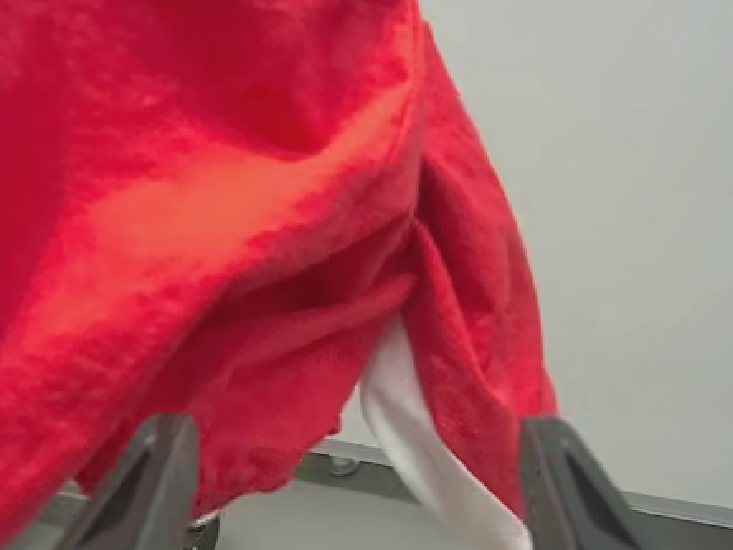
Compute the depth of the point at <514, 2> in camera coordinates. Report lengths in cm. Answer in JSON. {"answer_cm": 56}
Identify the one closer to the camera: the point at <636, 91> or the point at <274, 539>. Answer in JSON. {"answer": "point at <636, 91>"}
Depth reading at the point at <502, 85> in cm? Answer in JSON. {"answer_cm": 59}
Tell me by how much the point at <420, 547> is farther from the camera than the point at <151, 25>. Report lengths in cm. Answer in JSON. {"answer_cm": 59}
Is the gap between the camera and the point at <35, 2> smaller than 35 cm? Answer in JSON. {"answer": true}
